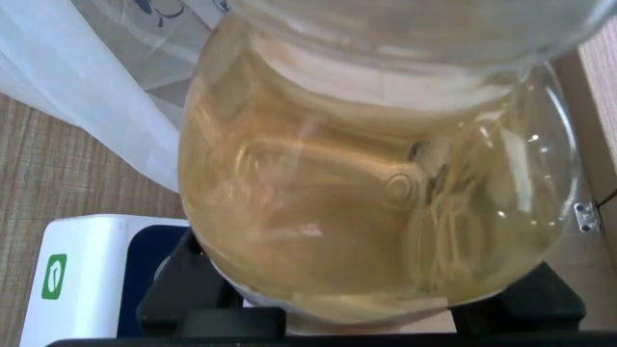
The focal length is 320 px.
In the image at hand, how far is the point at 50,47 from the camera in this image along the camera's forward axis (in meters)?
0.126

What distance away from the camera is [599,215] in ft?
1.026

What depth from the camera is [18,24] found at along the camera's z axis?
0.118 m

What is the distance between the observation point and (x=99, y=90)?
0.456ft

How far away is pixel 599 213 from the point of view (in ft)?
1.027
